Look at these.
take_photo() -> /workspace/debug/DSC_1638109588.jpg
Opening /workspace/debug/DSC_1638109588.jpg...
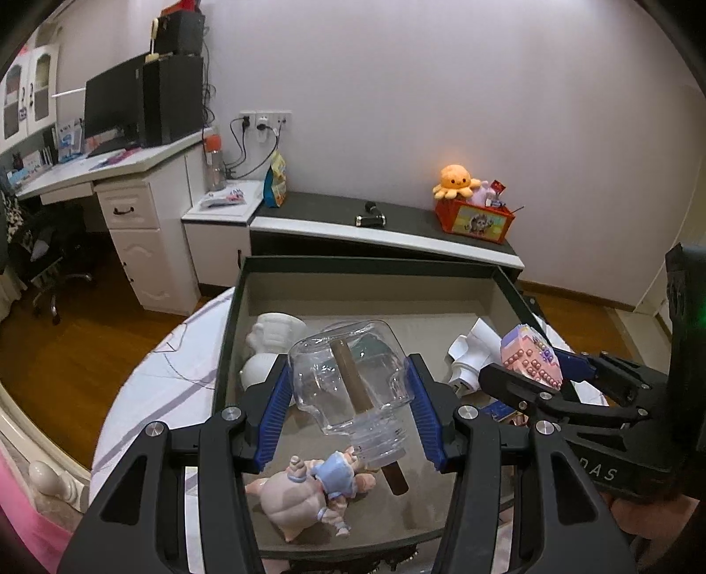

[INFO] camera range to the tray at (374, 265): 26.1 centimeters
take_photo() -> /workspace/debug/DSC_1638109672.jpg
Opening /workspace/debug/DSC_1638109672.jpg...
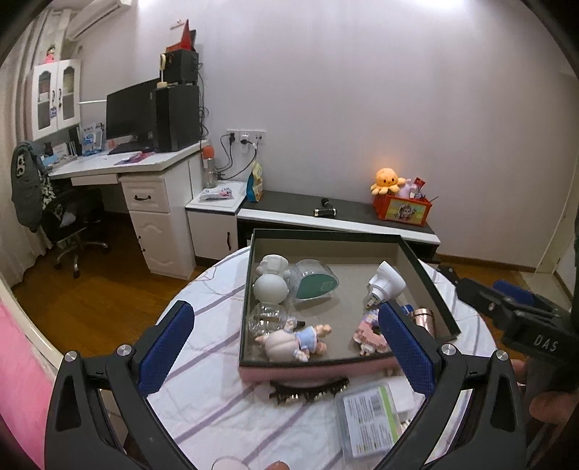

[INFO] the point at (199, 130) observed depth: 117.1 centimeters
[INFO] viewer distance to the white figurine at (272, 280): 29.5 centimeters
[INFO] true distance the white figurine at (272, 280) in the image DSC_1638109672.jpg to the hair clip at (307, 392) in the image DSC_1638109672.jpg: 15.3 centimeters
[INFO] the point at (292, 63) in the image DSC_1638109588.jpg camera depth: 82.0 centimeters
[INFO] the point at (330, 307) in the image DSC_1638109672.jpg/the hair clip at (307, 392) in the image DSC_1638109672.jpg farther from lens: The point at (330, 307) in the image DSC_1638109672.jpg
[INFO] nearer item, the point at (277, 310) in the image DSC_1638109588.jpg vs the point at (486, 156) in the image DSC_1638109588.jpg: The point at (277, 310) in the image DSC_1638109588.jpg
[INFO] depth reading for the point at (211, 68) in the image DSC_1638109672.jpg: 100.4 centimeters
